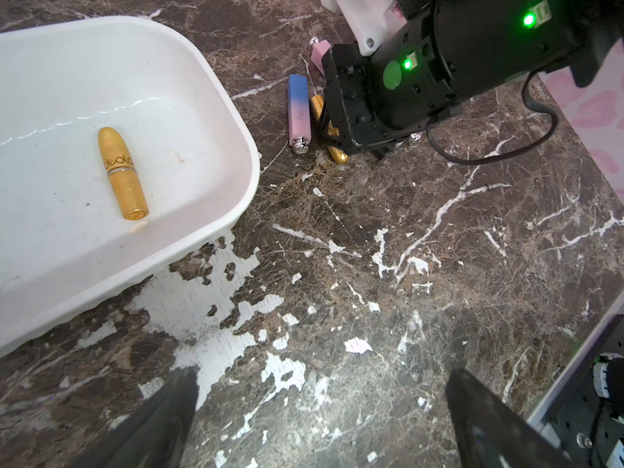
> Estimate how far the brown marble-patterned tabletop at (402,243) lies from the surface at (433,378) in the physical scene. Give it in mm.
128 millimetres
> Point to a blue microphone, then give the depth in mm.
I can't find the blue microphone in this picture.
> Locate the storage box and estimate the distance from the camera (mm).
(183,121), 250 millimetres
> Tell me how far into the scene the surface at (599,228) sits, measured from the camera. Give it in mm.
Maybe 371 millimetres.
